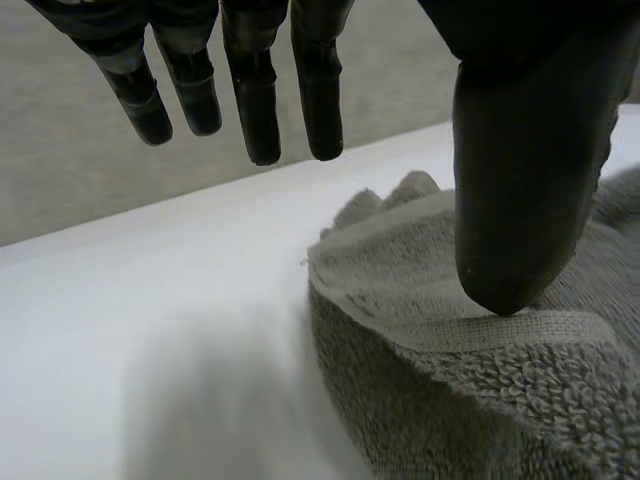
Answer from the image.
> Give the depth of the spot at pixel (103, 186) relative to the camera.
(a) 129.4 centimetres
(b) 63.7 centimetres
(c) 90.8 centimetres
(b)
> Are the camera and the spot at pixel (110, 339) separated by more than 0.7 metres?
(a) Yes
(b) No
(b)
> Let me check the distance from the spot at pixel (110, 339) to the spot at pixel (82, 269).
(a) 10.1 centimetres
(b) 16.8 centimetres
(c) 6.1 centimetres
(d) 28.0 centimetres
(b)
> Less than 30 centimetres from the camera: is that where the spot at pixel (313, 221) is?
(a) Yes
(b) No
(b)
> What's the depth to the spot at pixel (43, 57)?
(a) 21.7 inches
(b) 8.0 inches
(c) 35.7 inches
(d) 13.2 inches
(a)
